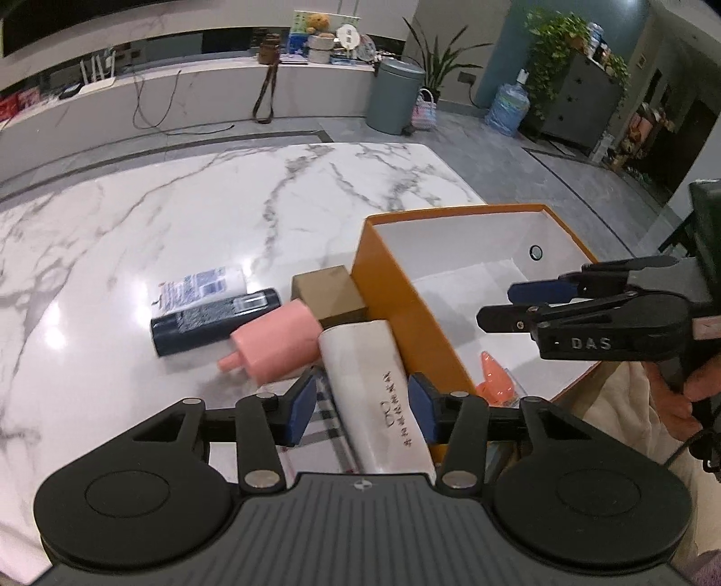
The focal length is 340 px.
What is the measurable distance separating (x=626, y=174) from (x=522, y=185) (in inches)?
121.20

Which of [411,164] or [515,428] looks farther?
[411,164]

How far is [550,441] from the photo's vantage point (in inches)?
2.60

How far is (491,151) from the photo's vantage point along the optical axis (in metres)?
1.949

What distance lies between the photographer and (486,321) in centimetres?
21.8

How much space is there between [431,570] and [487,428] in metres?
0.048

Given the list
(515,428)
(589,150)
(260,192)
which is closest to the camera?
(515,428)

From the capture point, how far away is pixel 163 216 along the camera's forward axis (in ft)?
1.363

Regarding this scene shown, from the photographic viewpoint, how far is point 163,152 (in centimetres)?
123.5

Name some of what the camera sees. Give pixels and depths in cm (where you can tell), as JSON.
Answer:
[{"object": "striped cloth", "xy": [325, 433], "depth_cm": 25.0}, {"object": "bin", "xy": [394, 97], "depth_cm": 155.3}, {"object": "dark bottle", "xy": [212, 318], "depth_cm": 30.3}, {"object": "orange box", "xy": [406, 311], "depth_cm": 27.6}, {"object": "white packet", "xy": [198, 286], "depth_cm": 33.2}, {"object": "white glasses case", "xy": [374, 392]}]

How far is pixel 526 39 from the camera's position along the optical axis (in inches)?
71.38

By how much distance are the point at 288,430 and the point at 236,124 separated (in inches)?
70.46

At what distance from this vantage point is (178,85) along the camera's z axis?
1.190 m

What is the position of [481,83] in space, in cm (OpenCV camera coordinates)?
(93.7, -170.3, 212.4)

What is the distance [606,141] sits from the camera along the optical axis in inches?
106.37

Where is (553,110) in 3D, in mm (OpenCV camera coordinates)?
(1612, -1603, 2164)

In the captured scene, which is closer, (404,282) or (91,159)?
(404,282)

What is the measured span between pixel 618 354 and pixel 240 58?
6.529ft
